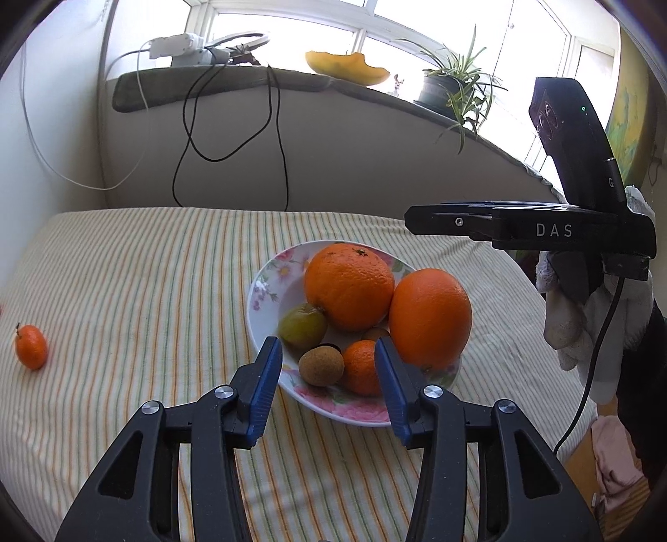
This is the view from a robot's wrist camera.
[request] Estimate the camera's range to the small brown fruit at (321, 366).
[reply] around 14.5 centimeters
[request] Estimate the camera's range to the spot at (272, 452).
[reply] around 13.0 centimeters
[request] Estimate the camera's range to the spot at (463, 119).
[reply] around 38.0 centimeters
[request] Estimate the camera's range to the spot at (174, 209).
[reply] around 28.4 centimeters
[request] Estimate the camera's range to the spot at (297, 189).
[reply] around 52.1 centimeters
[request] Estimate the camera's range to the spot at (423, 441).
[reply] around 6.2 centimeters
